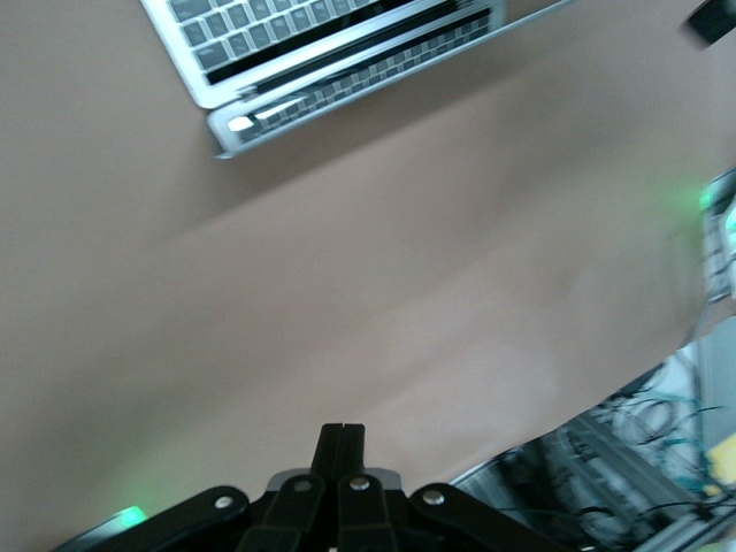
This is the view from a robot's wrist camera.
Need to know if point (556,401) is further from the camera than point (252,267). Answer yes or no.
Yes
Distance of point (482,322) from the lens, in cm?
56.0 cm
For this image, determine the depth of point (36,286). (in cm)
38.6 cm
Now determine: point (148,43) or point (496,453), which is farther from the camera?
Point (496,453)
